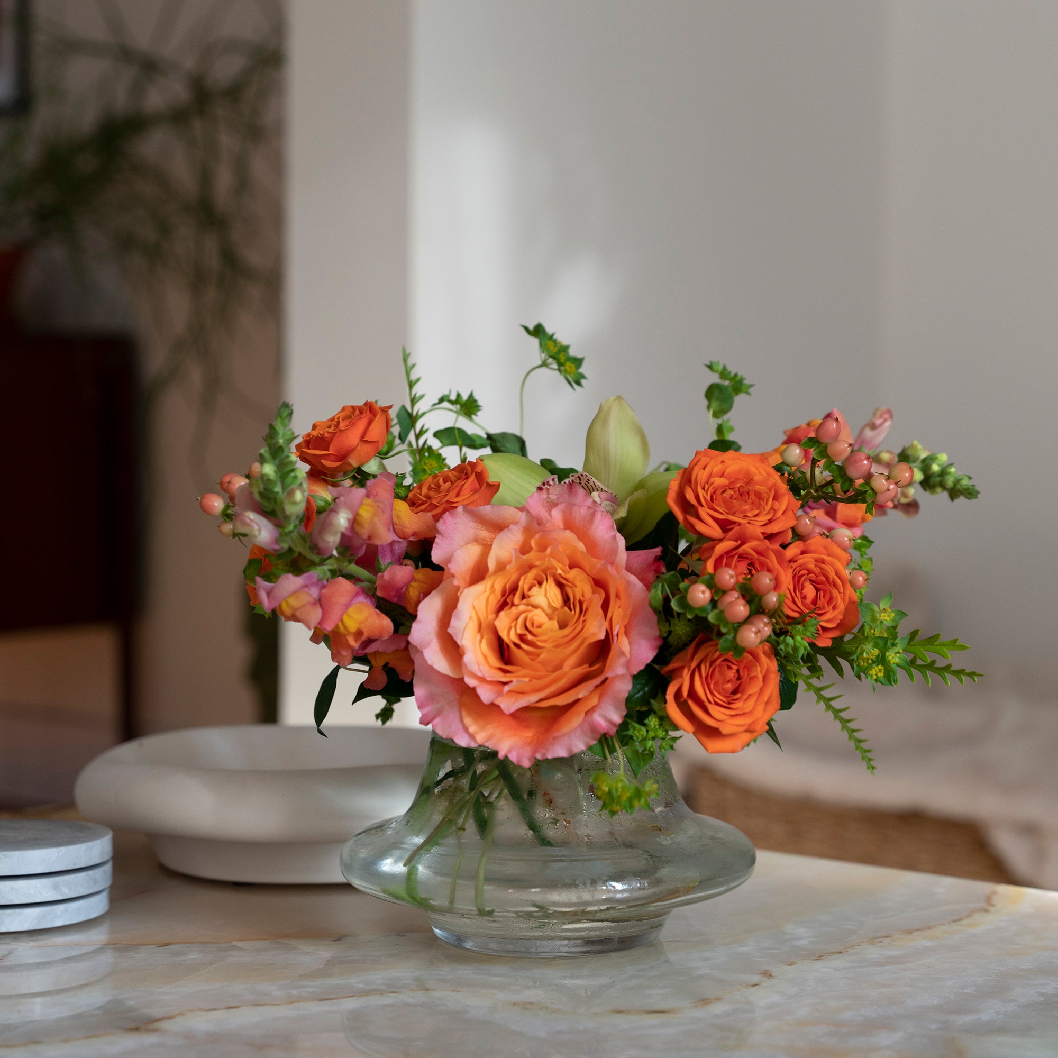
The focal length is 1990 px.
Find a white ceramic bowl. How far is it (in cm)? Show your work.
Position in the image: (255, 796)
Endpoints: (77, 806), (417, 787)
Apparent size = √((417 - 77)² + (806 - 787)²) = 341 px
Physical size ≈ 16.4 cm
Distance = focal length · physical size / apparent size = 1990 · 16.4 / 341 = 95.7 cm
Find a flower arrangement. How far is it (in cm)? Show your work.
Position in the image: (586, 572)
Endpoints: (221, 530), (961, 646)
Apparent size = √((961 - 221)² + (646 - 530)²) = 749 px
Physical size ≈ 30.1 cm
Distance = focal length · physical size / apparent size = 1990 · 30.1 / 749 = 80.0 cm
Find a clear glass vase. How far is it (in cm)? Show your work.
Position in the image: (541, 854)
Endpoints: (345, 847), (751, 866)
Apparent size = √((751 - 345)² + (866 - 847)²) = 406 px
Physical size ≈ 16.9 cm
Distance = focal length · physical size / apparent size = 1990 · 16.9 / 406 = 82.8 cm
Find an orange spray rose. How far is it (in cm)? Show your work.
Position in the image: (732, 496)
Endpoints: (669, 484), (796, 508)
Apparent size = √((796 - 669)² + (508 - 484)²) = 129 px
Physical size ≈ 5.2 cm
Distance = focal length · physical size / apparent size = 1990 · 5.2 / 129 = 80.2 cm
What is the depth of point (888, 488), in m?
0.83
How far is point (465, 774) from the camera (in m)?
0.84
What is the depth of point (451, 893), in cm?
81.4
